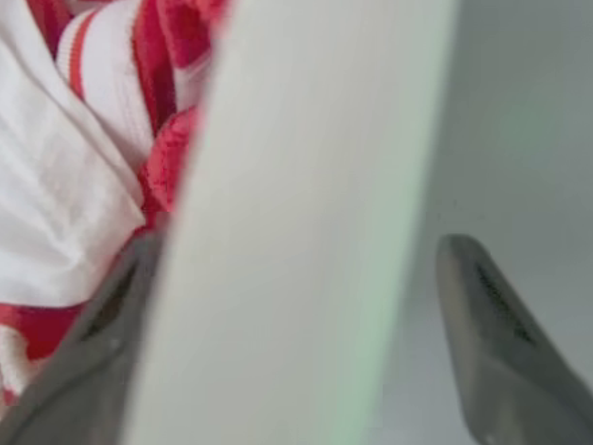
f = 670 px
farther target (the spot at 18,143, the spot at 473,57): spot at 473,57
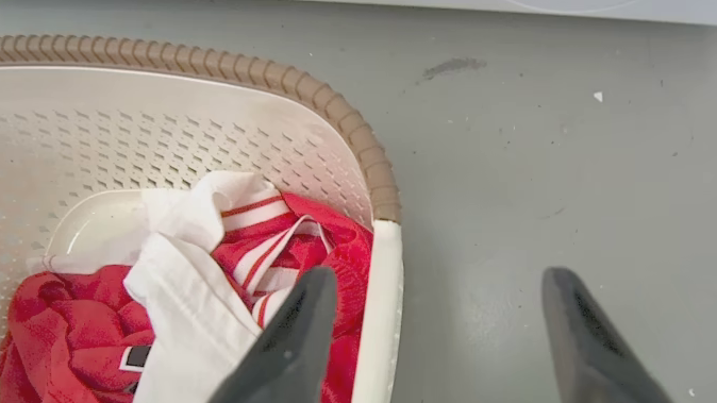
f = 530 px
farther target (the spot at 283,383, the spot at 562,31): spot at 562,31
